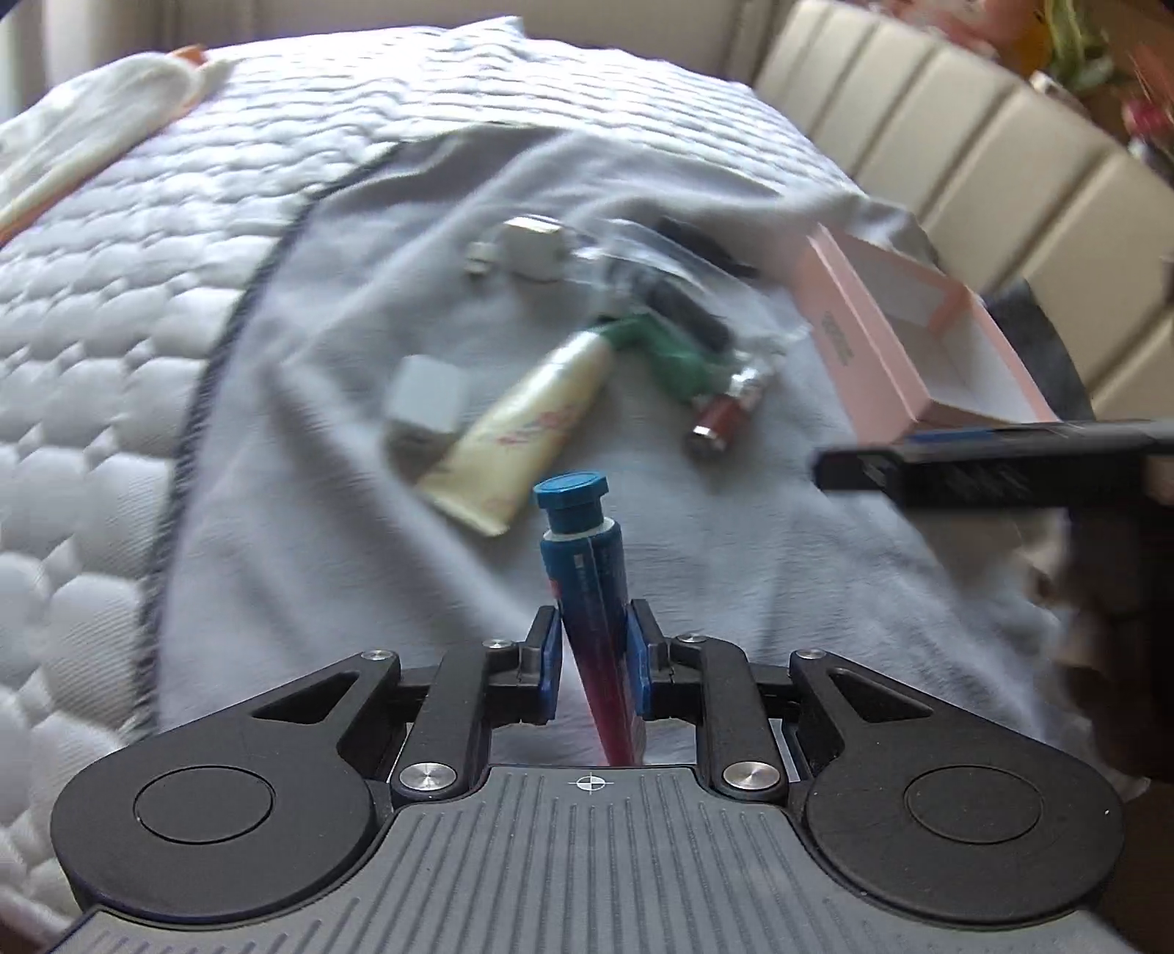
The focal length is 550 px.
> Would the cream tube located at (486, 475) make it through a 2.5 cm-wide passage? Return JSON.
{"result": false}
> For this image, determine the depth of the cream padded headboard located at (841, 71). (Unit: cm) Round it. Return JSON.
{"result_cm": 74}
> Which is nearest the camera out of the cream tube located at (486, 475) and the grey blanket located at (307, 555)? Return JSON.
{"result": "grey blanket"}
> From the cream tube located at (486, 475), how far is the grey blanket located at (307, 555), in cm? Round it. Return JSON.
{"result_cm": 9}
